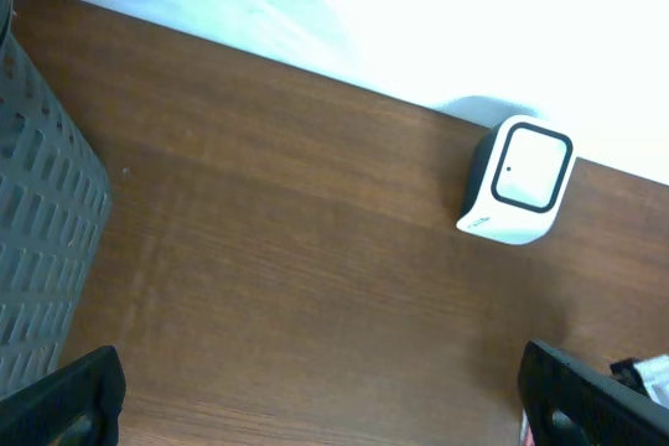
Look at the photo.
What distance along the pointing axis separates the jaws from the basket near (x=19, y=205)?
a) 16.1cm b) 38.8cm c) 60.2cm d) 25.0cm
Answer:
a)
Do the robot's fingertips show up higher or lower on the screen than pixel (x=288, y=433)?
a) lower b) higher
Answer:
b)
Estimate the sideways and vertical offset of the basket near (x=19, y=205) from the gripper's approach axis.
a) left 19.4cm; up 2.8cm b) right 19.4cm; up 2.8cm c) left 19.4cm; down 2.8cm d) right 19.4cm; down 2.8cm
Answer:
c)
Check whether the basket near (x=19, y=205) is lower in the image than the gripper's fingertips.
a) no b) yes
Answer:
a)
